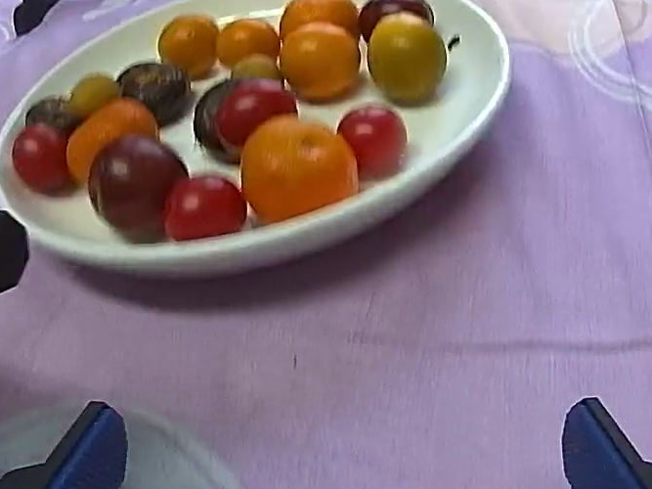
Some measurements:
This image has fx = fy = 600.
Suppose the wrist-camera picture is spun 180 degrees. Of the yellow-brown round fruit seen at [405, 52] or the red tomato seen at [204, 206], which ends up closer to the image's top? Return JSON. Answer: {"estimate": "the red tomato"}
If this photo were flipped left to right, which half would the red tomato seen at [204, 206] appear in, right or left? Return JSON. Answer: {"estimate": "right"}
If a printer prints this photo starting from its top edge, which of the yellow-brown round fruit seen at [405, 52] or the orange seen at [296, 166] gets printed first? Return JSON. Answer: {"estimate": "the yellow-brown round fruit"}
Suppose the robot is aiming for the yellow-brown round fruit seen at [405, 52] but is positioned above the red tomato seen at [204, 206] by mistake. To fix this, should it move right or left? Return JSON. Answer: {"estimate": "right"}
